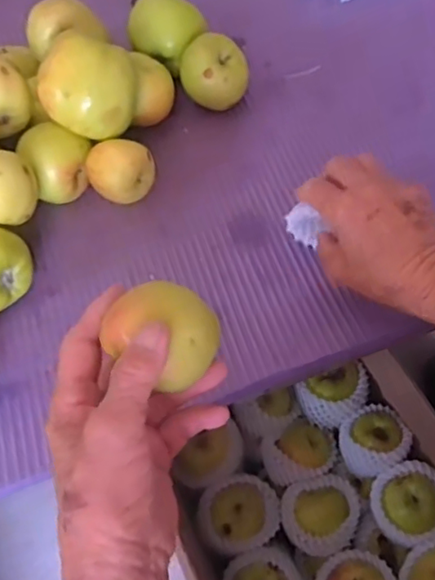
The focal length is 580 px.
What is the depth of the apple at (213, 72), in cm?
53.4
